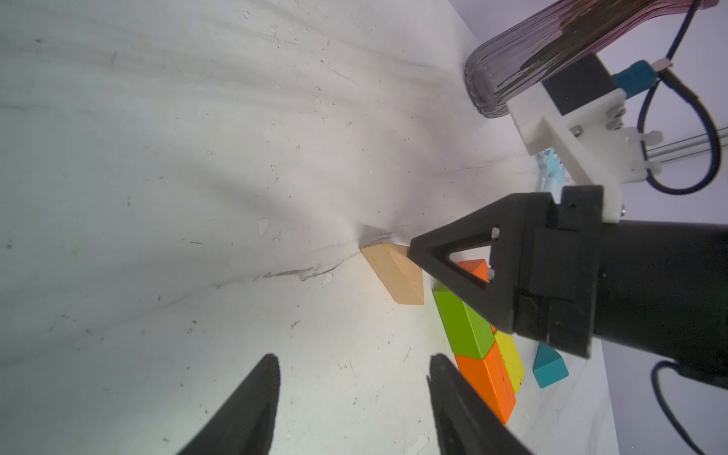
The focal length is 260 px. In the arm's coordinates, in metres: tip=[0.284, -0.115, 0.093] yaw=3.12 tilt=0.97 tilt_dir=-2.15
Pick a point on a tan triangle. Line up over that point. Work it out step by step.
Tan triangle: pixel (398, 272)
Going straight down, the gripper lands at: (280, 347)
Offset right in the image ≈ 0.080 m
Offset up in the image ≈ 0.045 m
Image right, in the arm's axes = (cos(yaw), sin(yaw)) = (cos(3.12), sin(3.12)) = (-1.000, 0.022)
Image up, in the arm's axes = (-sin(yaw), cos(yaw)) = (-0.022, -1.000)
Move = offset right × image right + offset up × image up = 0.080 × (-1.000, 0.022) + 0.045 × (-0.022, -1.000) = (-0.081, -0.043) m
Goal = tip + move = (0.284, -0.115) + (-0.081, -0.043) = (0.203, -0.158) m
Length of the move = √((-0.081)² + (-0.043)²) = 0.092 m
Already lined up (within 0.02 m)? 0.092 ≥ 0.02, so no
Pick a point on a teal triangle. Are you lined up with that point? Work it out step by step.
Teal triangle: pixel (547, 357)
Going straight down, the gripper lands at: (280, 347)
Offset right in the image ≈ 0.368 m
Offset up in the image ≈ -0.038 m
Image right, in the arm's axes = (cos(yaw), sin(yaw)) = (cos(3.12), sin(3.12)) = (-1.000, 0.022)
Image up, in the arm's axes = (-sin(yaw), cos(yaw)) = (-0.022, -1.000)
Move = offset right × image right + offset up × image up = 0.368 × (-1.000, 0.022) + (-0.038) × (-0.022, -1.000) = (-0.367, 0.046) m
Goal = tip + move = (0.284, -0.115) + (-0.367, 0.046) = (-0.083, -0.069) m
Length of the move = √((-0.367)² + 0.046²) = 0.370 m
Lined up (within 0.02 m)? 0.370 ≥ 0.02, so no
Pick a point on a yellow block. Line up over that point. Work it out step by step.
Yellow block: pixel (514, 365)
Going straight down, the gripper lands at: (280, 347)
Offset right in the image ≈ 0.232 m
Offset up in the image ≈ -0.030 m
Image right, in the arm's axes = (cos(yaw), sin(yaw)) = (cos(3.12), sin(3.12)) = (-1.000, 0.022)
Image up, in the arm's axes = (-sin(yaw), cos(yaw)) = (-0.022, -1.000)
Move = offset right × image right + offset up × image up = 0.232 × (-1.000, 0.022) + (-0.030) × (-0.022, -1.000) = (-0.231, 0.035) m
Goal = tip + move = (0.284, -0.115) + (-0.231, 0.035) = (0.053, -0.080) m
Length of the move = √((-0.231)² + 0.035²) = 0.234 m
Already lined up (within 0.02 m)? 0.234 ≥ 0.02, so no
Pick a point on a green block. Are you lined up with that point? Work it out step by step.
Green block: pixel (468, 330)
Going straight down, the gripper lands at: (280, 347)
Offset right in the image ≈ 0.161 m
Offset up in the image ≈ 0.003 m
Image right, in the arm's axes = (cos(yaw), sin(yaw)) = (cos(3.12), sin(3.12)) = (-1.000, 0.022)
Image up, in the arm's axes = (-sin(yaw), cos(yaw)) = (-0.022, -1.000)
Move = offset right × image right + offset up × image up = 0.161 × (-1.000, 0.022) + 0.003 × (-0.022, -1.000) = (-0.161, 0.001) m
Goal = tip + move = (0.284, -0.115) + (-0.161, 0.001) = (0.123, -0.114) m
Length of the move = √((-0.161)² + 0.001²) = 0.161 m
Lined up (within 0.02 m)? 0.161 ≥ 0.02, so no
